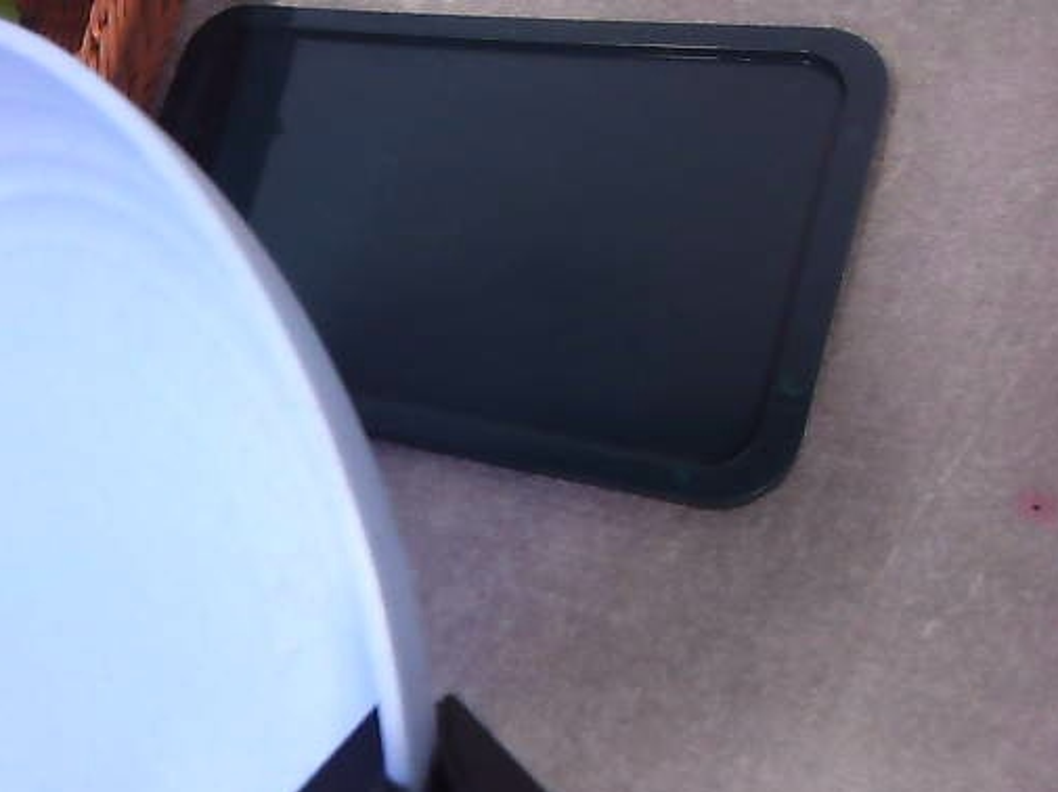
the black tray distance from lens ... 31.8 centimetres
